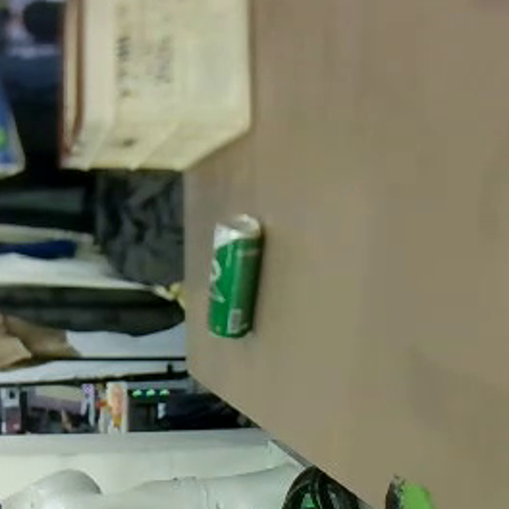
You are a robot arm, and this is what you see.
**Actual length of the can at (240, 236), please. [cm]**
13.9cm

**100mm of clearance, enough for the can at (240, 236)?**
Yes

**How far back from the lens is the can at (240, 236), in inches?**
29.8in

